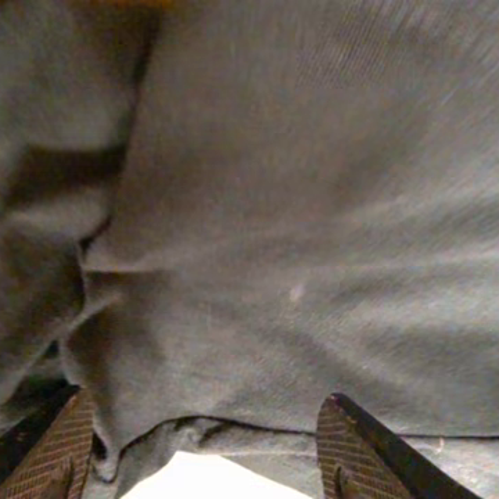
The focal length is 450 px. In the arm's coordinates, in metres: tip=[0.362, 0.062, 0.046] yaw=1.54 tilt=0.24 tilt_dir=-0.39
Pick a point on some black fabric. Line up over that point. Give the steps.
Black fabric: at (291, 200)
Going straight down, the gripper lands at: (220, 249)
Offset right in the image ~ 0.018 m
Offset up in the image ~ 0.019 m
Image right, in the arm's axes = (cos(yaw), sin(yaw)) = (cos(1.54), sin(1.54)) = (0.031, 1.000)
Image up, in the arm's axes = (-sin(yaw), cos(yaw)) = (-1.000, 0.031)
Move = offset right * image right + offset up * image up = 0.018 * (0.031, 1.000) + 0.019 * (-1.000, 0.031) = (-0.018, 0.019) m
Target = tip + move = (0.362, 0.062) + (-0.018, 0.019) = (0.344, 0.081) m
Distance to move = sqrt((-0.018)**2 + 0.019**2) = 0.026 m
Lined up before moving (within 0.02 m)? 0.026 >= 0.02, so no
